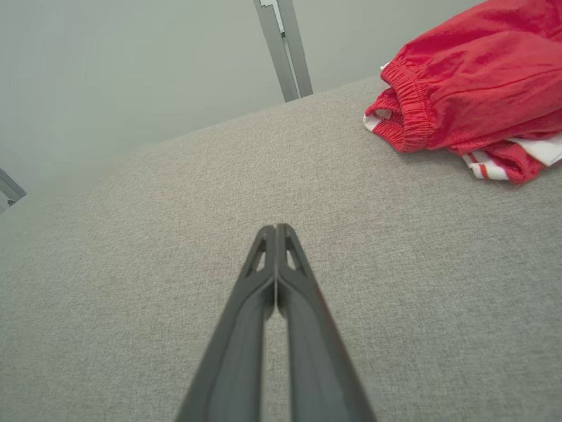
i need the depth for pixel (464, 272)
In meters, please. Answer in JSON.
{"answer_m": 0.172}

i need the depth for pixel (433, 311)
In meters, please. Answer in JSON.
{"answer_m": 0.163}

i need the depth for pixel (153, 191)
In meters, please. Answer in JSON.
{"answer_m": 0.339}

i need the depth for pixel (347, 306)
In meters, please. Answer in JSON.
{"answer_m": 0.178}

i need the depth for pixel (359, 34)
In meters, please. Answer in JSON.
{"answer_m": 0.648}

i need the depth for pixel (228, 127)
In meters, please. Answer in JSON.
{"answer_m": 0.435}

